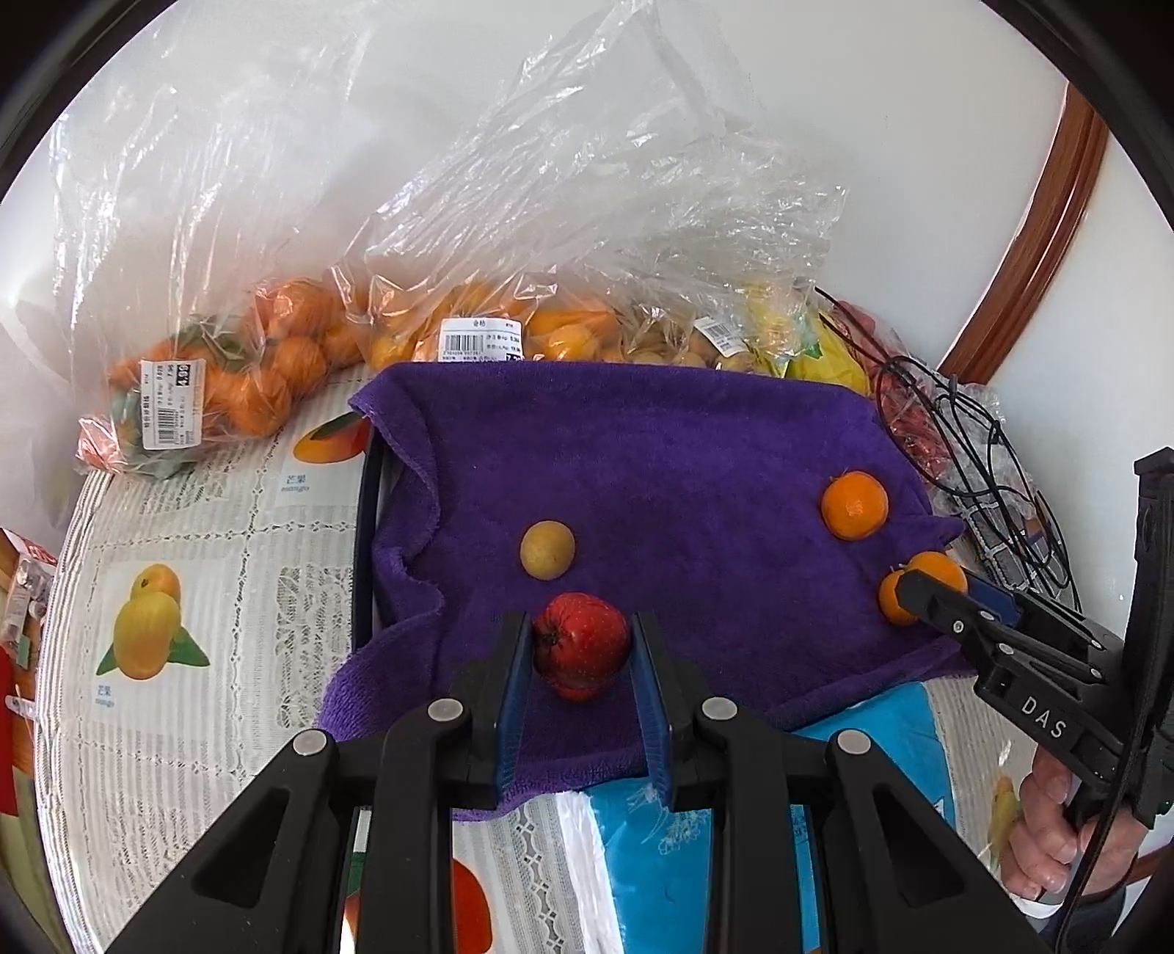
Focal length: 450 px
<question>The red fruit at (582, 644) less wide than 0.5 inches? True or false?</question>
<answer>false</answer>
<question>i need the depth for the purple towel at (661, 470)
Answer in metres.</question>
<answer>about 0.255 metres</answer>
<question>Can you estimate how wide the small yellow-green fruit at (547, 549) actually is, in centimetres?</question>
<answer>about 2.4 centimetres</answer>
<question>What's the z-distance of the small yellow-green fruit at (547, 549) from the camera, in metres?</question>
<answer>about 0.190 metres</answer>
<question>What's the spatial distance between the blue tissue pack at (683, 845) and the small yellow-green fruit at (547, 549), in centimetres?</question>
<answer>about 12.7 centimetres</answer>
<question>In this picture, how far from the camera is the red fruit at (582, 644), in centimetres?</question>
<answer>about 10.9 centimetres</answer>
